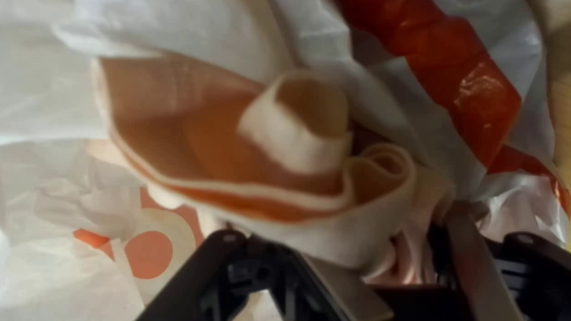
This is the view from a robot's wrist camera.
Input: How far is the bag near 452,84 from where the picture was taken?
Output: Around 107 mm.
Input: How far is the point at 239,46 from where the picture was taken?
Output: Around 95 mm.
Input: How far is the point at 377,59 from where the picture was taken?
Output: Around 108 mm.
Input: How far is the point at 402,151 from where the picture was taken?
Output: Around 105 mm.
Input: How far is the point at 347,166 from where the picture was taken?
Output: Around 98 mm.
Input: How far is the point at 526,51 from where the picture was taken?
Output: Around 103 mm.
